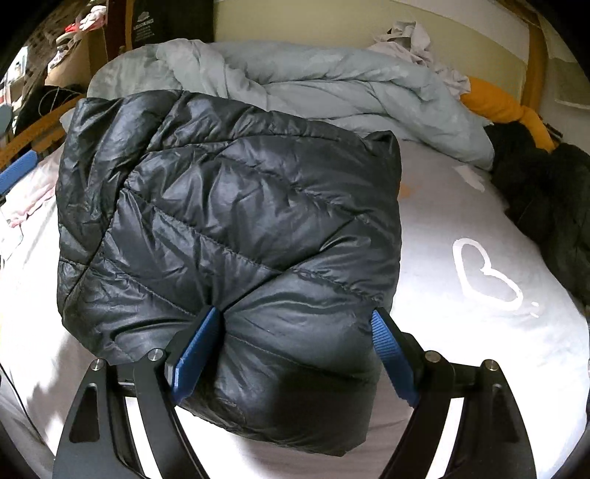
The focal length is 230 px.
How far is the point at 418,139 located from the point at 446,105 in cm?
14.1

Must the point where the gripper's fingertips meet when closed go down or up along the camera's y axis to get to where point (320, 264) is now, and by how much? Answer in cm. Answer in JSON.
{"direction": "up", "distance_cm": 2.9}

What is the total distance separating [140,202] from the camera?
0.392 ft

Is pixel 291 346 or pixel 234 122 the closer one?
pixel 291 346

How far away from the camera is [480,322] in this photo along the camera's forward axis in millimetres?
176

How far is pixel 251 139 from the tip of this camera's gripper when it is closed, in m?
0.111

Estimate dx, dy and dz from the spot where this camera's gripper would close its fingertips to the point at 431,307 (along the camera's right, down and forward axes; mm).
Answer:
(139, 24, 66)

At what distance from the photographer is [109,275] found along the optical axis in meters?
0.111

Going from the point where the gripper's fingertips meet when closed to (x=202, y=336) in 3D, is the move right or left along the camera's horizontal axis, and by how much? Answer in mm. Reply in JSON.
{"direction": "left", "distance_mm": 40}

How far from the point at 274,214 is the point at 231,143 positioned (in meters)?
0.063

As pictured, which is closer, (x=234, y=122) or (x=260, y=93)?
(x=234, y=122)

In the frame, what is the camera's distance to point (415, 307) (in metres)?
0.196

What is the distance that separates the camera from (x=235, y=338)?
0.100m

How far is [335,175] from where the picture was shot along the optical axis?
13.0 cm

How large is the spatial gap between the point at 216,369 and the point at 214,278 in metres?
0.048

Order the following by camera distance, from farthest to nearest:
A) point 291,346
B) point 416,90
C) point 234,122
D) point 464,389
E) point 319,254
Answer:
point 416,90
point 234,122
point 319,254
point 291,346
point 464,389

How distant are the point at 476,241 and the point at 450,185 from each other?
174mm

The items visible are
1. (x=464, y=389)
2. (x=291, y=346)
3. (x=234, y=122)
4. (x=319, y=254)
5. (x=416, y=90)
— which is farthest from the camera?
(x=416, y=90)

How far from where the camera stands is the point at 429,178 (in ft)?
1.280

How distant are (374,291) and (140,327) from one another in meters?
0.129

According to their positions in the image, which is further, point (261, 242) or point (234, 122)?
point (234, 122)

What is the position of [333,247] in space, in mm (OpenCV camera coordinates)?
(20, 0, 116)

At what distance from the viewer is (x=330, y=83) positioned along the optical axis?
1.560ft

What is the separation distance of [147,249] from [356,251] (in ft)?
0.390

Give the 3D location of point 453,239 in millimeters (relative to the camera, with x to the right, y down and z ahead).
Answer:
(229, -13, 267)

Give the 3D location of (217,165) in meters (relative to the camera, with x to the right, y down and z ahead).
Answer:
(-0.047, -0.050, 0.126)

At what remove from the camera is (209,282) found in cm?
11.5
